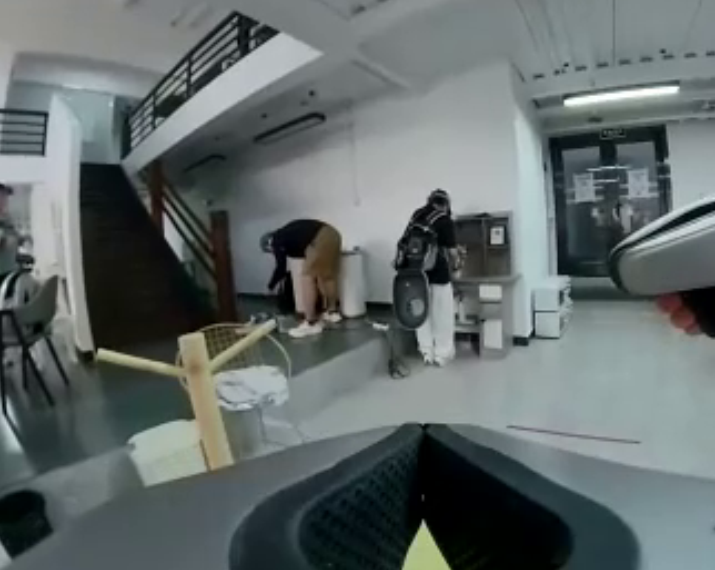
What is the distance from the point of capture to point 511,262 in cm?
281.6

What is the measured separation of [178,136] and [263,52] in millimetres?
1798

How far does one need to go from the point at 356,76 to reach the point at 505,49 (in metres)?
1.516

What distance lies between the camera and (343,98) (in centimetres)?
365.1

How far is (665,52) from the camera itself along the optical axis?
1.944 meters

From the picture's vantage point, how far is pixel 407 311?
8.904ft

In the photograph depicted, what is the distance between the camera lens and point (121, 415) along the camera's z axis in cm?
165.6

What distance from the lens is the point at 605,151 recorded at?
396.9 centimetres

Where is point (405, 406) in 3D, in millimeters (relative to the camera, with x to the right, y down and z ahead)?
(304, 829, 2188)

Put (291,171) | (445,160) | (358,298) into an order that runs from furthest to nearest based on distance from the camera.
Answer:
1. (291,171)
2. (358,298)
3. (445,160)

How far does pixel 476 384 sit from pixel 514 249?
4.234 ft

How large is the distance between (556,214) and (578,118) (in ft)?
5.009

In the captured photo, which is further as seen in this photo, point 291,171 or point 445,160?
point 291,171

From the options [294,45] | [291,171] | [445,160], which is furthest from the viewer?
[291,171]

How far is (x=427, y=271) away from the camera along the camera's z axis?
2.714 m

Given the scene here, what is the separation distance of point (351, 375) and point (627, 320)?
3046 mm

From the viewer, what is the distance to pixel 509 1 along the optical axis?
1777mm

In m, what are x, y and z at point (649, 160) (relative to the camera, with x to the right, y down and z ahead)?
(4.248, -1.816, 3.577)

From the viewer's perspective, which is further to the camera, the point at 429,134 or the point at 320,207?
the point at 320,207

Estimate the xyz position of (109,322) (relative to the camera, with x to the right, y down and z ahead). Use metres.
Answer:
(-2.480, 0.401, 3.081)

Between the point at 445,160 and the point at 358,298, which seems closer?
the point at 445,160

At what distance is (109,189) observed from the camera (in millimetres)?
4660

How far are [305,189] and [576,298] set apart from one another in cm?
415.1
